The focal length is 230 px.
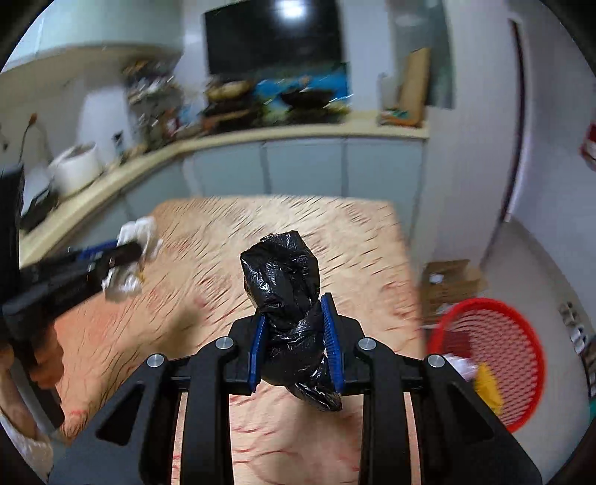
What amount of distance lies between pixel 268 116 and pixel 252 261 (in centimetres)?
142.2

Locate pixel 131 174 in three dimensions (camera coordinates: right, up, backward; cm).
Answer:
(-62.1, 26.5, -67.1)

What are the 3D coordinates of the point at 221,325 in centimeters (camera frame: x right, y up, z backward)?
(-9.3, -10.1, -26.5)

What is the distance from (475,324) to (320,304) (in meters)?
0.319

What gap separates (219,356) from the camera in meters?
0.068

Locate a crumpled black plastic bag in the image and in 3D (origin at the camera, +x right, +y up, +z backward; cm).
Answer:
[288, 298], at (-0.3, -2.5, -10.5)

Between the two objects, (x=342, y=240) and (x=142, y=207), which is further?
(x=142, y=207)

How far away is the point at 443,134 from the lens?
2.228ft

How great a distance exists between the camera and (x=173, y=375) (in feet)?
0.205

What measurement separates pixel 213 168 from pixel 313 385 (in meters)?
1.114

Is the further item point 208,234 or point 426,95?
point 426,95

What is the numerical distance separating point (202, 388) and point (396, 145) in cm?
106.3

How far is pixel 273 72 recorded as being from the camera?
3.800ft

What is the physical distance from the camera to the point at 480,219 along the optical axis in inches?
29.11

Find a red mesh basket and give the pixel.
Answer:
[499,358]

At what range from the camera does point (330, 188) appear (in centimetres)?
103.9

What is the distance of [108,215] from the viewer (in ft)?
1.940

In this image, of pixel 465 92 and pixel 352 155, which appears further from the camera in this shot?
pixel 352 155

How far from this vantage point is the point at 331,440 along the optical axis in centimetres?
14.8
